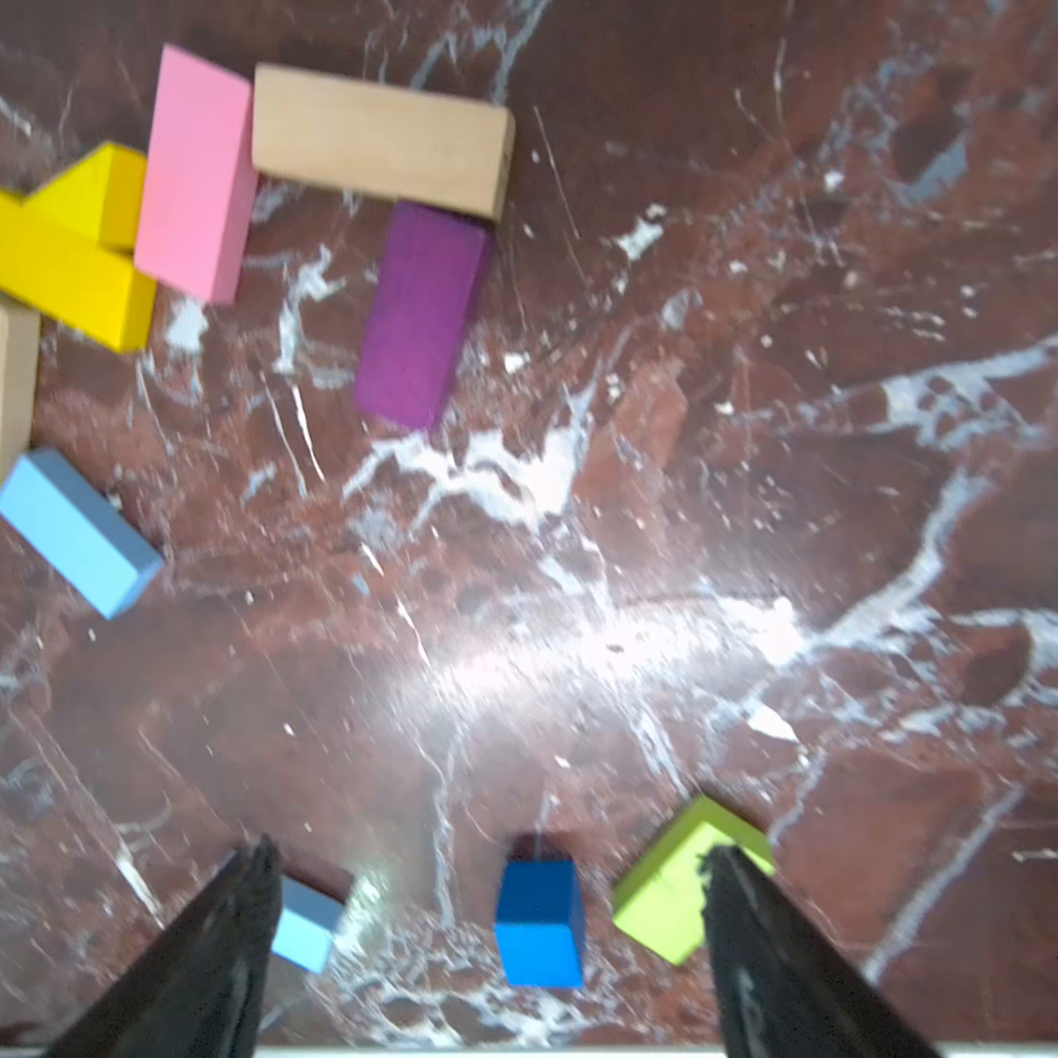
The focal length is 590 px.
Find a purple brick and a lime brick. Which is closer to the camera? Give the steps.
Purple brick: at (436, 244), depth ≈ 17.6 cm
Lime brick: at (659, 894), depth ≈ 22.5 cm
Depths: 17.6 < 22.5
Answer: purple brick
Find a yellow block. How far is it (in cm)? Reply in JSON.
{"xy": [78, 280], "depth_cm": 20.4}
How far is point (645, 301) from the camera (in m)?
0.182
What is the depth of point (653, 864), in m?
0.230
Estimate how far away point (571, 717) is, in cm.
22.9
